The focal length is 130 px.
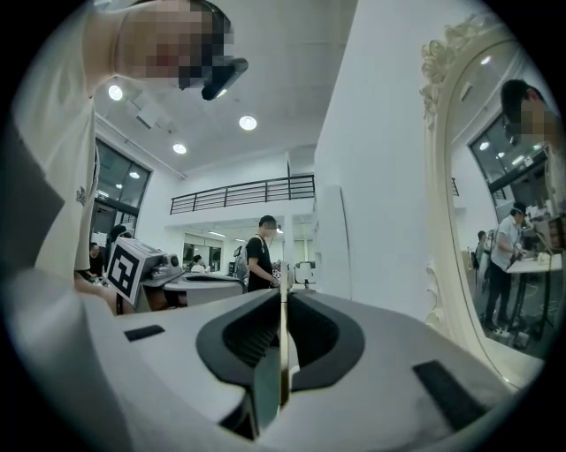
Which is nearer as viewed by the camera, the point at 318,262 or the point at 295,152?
the point at 318,262

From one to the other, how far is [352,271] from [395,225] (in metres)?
0.692

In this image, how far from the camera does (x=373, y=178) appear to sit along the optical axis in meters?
0.611

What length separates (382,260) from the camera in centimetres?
56.9

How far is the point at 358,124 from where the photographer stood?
0.647 m

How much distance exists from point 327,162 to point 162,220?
6.216 metres

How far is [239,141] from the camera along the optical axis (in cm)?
410.2

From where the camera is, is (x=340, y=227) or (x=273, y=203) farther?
(x=273, y=203)

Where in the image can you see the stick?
[284,353]

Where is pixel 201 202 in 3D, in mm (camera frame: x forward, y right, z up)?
(4498, -3113, 799)

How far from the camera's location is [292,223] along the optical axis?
11.977 ft

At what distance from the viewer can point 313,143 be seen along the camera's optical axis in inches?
168.01

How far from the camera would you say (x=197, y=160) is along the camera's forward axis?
450.2 cm

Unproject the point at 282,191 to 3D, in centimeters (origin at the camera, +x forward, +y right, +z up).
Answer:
(409.0, -5.2, 102.7)

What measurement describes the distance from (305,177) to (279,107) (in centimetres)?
230.1

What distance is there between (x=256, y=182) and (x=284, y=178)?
3.041 feet

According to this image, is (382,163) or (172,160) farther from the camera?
(172,160)

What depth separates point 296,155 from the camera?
460.9 cm
